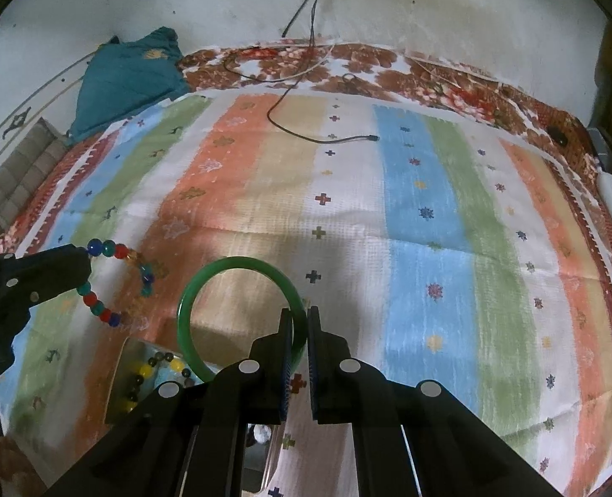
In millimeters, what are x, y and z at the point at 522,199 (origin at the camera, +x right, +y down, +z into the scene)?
(413, -98, 359)

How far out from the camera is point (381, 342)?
0.765ft

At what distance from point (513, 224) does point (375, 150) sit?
0.267 metres

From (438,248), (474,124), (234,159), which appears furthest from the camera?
(474,124)

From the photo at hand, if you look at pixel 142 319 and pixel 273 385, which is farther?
pixel 142 319

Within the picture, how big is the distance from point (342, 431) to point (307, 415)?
1.37 inches

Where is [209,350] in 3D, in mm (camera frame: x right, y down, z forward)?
(-96, 101, 230)

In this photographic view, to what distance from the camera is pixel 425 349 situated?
22.7cm

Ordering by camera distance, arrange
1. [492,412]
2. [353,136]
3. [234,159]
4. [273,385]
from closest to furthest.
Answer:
1. [273,385]
2. [492,412]
3. [234,159]
4. [353,136]

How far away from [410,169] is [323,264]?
22.6cm

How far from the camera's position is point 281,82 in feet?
1.888

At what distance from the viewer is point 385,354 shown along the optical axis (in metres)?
0.227

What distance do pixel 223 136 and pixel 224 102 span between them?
0.534 feet

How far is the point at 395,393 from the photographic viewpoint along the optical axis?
0.068 meters

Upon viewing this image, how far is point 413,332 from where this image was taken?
23.8 cm

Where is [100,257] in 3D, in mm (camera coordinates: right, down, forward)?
(-296, 11, 286)

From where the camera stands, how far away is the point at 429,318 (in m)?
0.246

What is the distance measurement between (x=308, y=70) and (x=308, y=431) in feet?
2.571

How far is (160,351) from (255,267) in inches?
5.43

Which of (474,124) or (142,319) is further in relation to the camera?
(474,124)

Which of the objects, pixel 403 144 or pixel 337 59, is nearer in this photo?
pixel 403 144

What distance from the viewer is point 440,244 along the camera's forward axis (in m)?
0.294

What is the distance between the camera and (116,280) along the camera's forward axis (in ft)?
0.868
